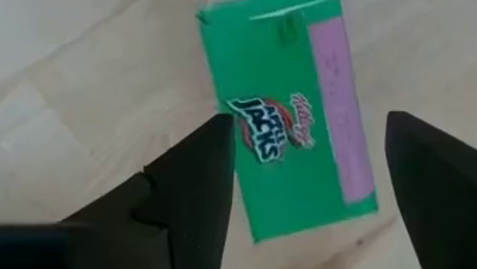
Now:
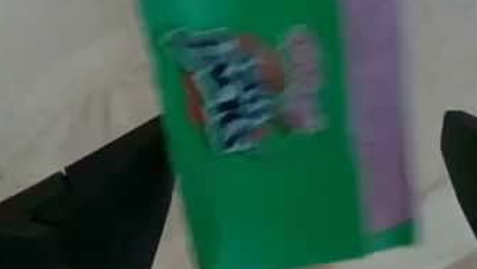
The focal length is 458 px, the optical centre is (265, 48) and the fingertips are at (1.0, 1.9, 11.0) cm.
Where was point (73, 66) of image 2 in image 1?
[140, 112]
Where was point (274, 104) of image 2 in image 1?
[288, 134]
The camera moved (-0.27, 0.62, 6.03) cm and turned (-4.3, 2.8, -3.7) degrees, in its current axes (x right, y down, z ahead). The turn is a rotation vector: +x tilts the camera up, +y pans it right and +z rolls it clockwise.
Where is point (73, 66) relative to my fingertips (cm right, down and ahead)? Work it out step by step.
Match in image 1: (140, 112)
Lens distortion: small
Without the rotation = (140, 112) rotated by (4.3, -2.8, 3.7) degrees = (114, 69)
Disparity in x = 114 − 73 = 41 px
Pixels from centre = 114 − 265 = -151 px
Depth = (focal length × move right − pixels from centre × move ahead) / disparity = (458 × (-0.27) − (-151) × 6.03) / 41 = (-123.66 − (-910.53)) / 41 = 786.87 / 41 = 19.2 cm
Right of the camera = (x − centre x) × depth / focal length = (73 − 265) × 19.2 / 458 = -8.0 cm
Down from the camera = (y − centre y) × depth / focal length = (66 − 48) × 19.2 / 458 = 0.8 cm
From the fingertips = (right, down, depth) − fingertips = (-8.0, 0.8, 19.2) − (1.0, 1.9, 11.0) = (-9.0, -1.1, 8.2) cm
Between the fingers? no
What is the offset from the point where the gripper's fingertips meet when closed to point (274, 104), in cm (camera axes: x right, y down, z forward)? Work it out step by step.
Match in image 1: (288, 134)
Lens distortion: small
Without the rotation = (288, 134) rotated by (4.3, -2.8, 3.7) degrees = (261, 99)
Disparity in x = 261 − 274 = -13 px
Pixels from centre = 261 − 265 = -4 px
Depth = (focal length × move right − pixels from centre × move ahead) / disparity = (458 × (-0.27) − (-4) × 6.03) / (-13) = (-123.66 − (-24.12)) / (-13) = -99.54 / (-13) = 7.7 cm
Right of the camera = (x − centre x) × depth / focal length = (274 − 265) × 7.7 / 458 = 0.2 cm
Down from the camera = (y − centre y) × depth / focal length = (104 − 48) × 7.7 / 458 = 0.9 cm
From the fingertips = (right, down, depth) − fingertips = (0.2, 0.9, 7.7) − (1.0, 1.9, 11.0) = (-0.8, -1.0, -3.3) cm
Between the fingers? no
